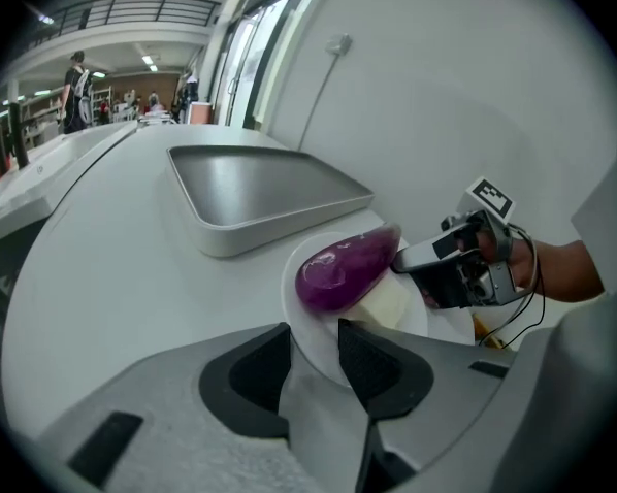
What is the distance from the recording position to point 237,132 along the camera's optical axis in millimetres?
635

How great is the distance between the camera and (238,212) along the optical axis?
0.581 ft

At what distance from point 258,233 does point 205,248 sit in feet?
0.175

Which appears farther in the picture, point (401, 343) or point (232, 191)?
point (232, 191)

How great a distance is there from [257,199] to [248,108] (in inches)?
76.66

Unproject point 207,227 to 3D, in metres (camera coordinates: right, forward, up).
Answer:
(-0.085, 0.119, 0.016)

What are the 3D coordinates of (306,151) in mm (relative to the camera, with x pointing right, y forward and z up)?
(-7, 643, 434)

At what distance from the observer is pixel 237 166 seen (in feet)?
0.849

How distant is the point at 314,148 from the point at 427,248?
0.645 meters

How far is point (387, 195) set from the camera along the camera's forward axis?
0.484m

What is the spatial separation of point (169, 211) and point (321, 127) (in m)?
0.654

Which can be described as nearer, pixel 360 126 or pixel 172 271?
pixel 172 271

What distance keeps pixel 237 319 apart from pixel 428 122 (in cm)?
64.0

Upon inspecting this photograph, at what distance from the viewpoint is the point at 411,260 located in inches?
6.25

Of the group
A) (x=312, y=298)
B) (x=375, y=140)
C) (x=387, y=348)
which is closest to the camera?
(x=387, y=348)

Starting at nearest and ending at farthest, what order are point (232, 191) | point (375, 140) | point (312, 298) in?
1. point (312, 298)
2. point (232, 191)
3. point (375, 140)

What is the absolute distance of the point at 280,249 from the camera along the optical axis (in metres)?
0.184

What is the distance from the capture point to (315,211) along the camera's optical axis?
206 millimetres

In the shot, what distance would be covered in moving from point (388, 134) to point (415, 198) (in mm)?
231

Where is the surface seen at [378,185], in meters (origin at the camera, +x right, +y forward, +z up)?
(0.241, 0.495, 0.213)

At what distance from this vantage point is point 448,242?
0.138 m

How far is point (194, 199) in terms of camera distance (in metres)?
0.162
